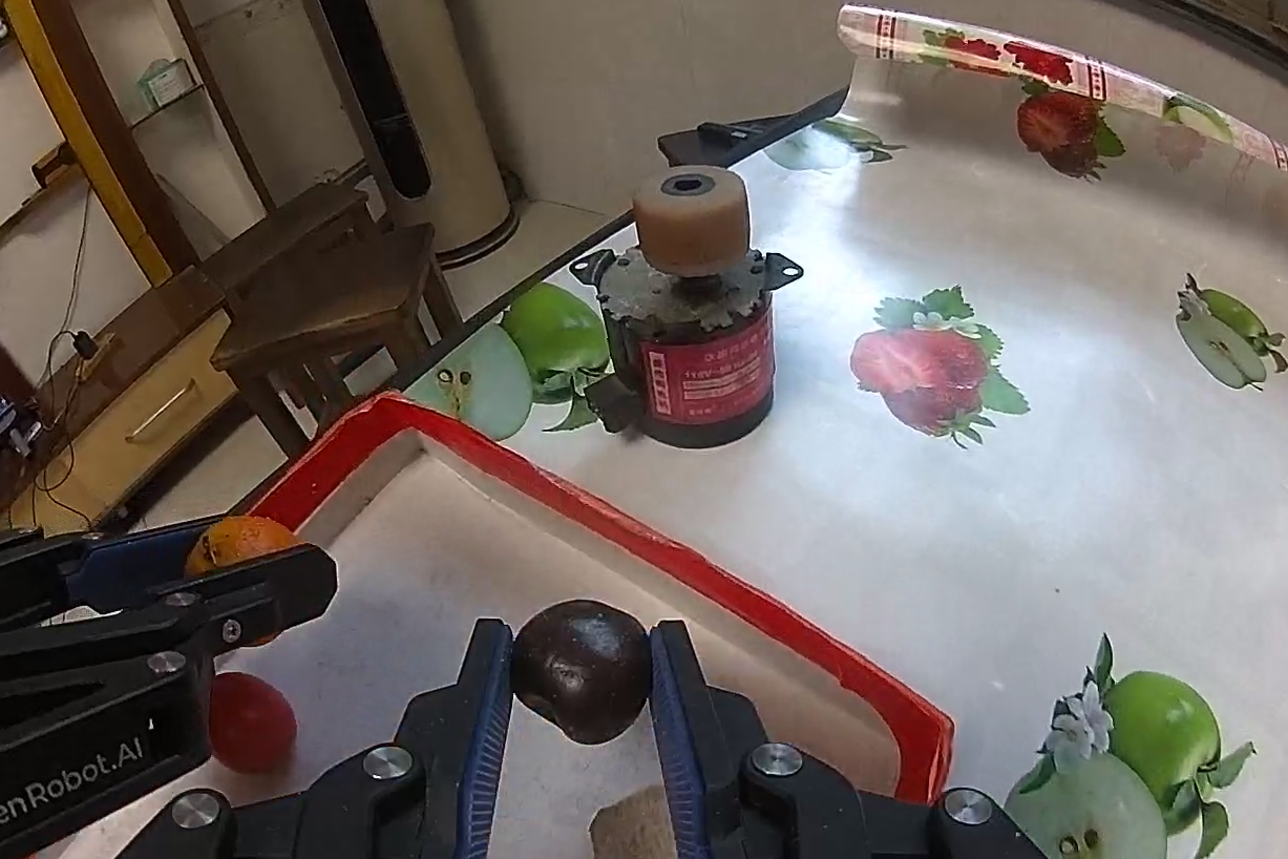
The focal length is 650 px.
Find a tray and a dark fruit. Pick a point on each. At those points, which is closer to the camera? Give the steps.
Tray: pixel (444, 529), depth ≈ 21.3 cm
Dark fruit: pixel (578, 657), depth ≈ 11.4 cm
Depths: 11.4 < 21.3
Closer: dark fruit
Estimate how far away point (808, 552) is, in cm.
19.0
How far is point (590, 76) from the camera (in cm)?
146.7
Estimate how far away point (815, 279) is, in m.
0.271
